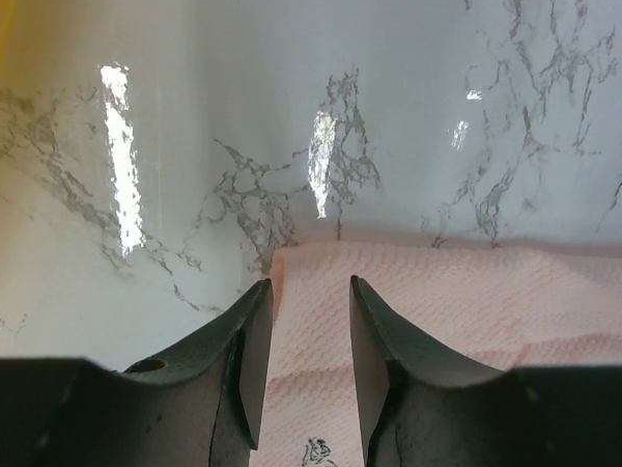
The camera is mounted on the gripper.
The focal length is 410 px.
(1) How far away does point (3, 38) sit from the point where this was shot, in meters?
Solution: 0.119 meters or so.
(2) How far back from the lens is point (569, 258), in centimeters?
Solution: I'd estimate 21.6 centimeters.
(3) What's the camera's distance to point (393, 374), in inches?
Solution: It's 2.7 inches away.
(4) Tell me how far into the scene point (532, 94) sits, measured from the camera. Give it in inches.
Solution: About 6.6 inches.
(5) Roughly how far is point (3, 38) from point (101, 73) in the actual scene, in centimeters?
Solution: Just about 2.6 centimeters.
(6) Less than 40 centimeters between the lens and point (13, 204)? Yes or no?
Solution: Yes
